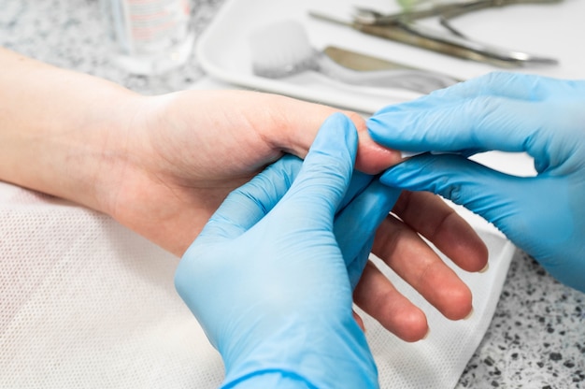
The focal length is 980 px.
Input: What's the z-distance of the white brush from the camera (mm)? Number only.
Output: 585
